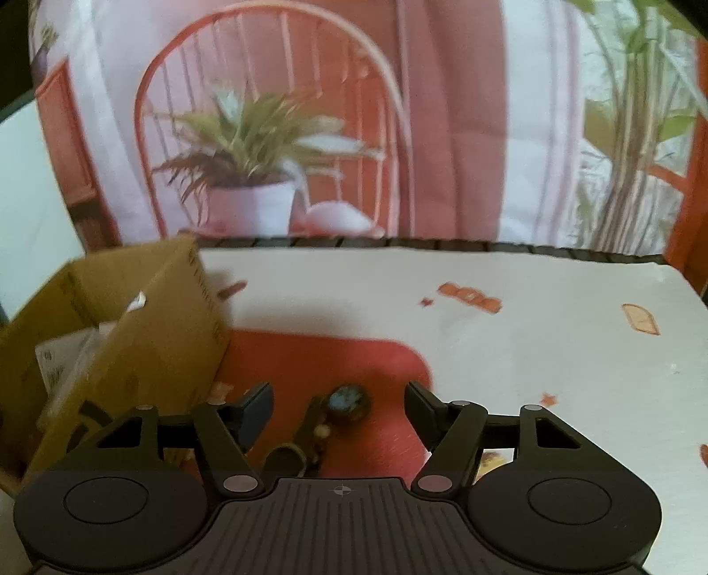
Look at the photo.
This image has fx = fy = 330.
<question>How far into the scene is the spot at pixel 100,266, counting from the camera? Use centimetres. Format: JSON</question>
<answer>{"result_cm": 23.9}</answer>
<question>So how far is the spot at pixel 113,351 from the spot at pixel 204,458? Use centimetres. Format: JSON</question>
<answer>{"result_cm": 10.7}</answer>
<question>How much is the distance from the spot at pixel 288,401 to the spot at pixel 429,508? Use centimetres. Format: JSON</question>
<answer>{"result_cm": 18.5}</answer>
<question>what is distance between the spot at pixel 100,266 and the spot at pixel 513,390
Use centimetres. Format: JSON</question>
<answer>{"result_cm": 35.0}</answer>
